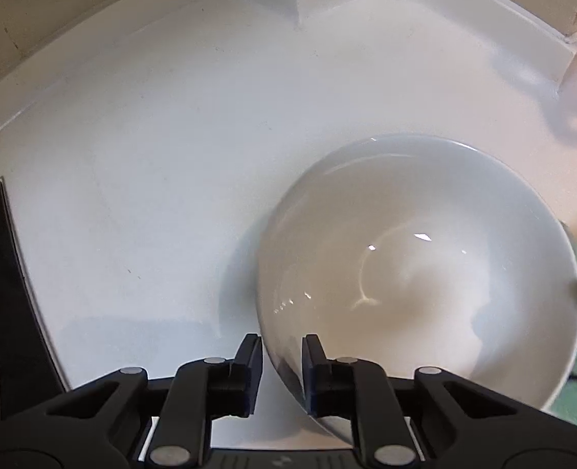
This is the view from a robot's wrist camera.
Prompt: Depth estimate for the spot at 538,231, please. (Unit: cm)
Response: 16.4 cm.

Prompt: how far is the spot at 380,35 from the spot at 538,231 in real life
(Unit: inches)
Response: 10.8 in.

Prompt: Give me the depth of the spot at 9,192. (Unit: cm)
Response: 30.0 cm.

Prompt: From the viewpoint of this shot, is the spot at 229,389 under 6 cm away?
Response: No.

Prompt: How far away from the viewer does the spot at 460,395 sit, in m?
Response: 0.081 m.

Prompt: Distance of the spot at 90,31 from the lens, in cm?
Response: 37.8 cm.

